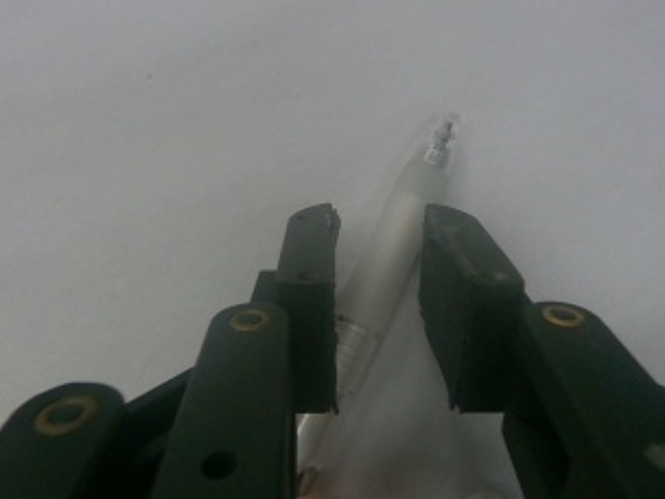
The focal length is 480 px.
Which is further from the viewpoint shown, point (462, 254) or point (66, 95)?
point (66, 95)

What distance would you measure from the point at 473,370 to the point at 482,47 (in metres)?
0.09

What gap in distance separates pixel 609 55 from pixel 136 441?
13.6 centimetres

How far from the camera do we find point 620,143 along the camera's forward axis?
0.12 m

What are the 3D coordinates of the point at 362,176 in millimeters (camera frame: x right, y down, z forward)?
(7, -18, 117)

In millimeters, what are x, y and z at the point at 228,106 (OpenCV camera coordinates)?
(-27, -37, 124)

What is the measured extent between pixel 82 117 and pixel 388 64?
8.1 centimetres

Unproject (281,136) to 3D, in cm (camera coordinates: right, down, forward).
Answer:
(-1.3, -2.9, 12.1)

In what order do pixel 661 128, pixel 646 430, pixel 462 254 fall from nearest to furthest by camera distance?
1. pixel 646 430
2. pixel 462 254
3. pixel 661 128

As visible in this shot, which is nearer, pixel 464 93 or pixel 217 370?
pixel 217 370

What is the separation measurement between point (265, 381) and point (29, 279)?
0.279 feet

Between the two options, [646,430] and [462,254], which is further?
[462,254]

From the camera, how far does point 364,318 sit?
9.2 cm

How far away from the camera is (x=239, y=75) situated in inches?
4.95

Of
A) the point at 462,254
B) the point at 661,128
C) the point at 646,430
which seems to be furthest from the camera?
the point at 661,128

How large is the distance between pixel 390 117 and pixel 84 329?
90mm

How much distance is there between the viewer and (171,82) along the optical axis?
0.13 m

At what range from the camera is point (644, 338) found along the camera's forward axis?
0.340 ft

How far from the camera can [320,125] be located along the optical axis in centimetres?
12.1

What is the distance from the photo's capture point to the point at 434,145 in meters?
0.12

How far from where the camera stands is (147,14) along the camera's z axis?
13.2 centimetres

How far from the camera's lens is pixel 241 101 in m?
0.12

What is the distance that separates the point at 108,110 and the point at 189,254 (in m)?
0.05
